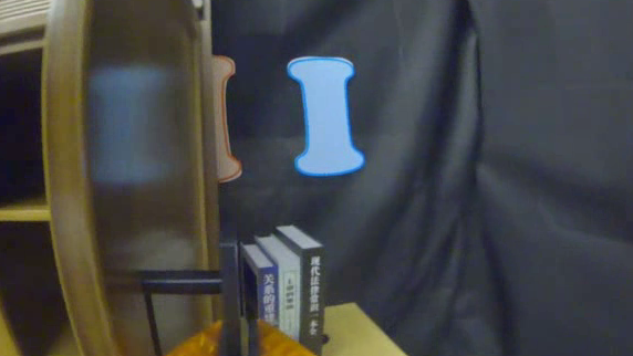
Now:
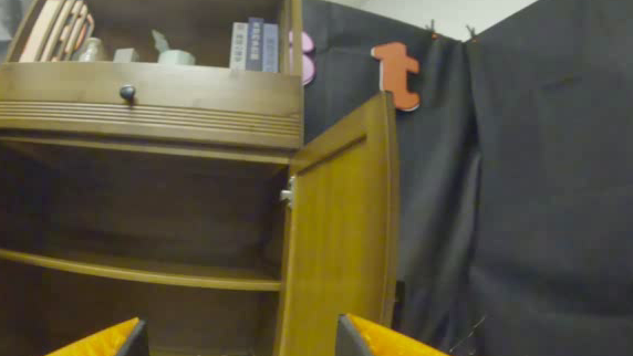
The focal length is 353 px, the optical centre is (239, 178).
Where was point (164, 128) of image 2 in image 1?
[19, 20]
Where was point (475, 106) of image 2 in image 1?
out of view
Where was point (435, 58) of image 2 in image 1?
out of view
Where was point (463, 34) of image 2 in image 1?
out of view
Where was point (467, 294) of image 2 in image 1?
[475, 200]
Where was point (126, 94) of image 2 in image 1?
out of view
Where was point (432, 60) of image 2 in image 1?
out of view
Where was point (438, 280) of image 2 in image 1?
[439, 185]
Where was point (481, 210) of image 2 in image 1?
[484, 100]
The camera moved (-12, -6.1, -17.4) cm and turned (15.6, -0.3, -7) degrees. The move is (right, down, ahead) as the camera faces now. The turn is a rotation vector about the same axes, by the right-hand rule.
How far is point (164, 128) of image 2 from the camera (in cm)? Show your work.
In image 1: (19, 20)
Lens distortion: too large to triangulate
Depth ≈ 54.9 cm
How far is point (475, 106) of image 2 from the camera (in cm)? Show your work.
In image 1: out of view, so can't triangulate
Depth ≈ 108.3 cm
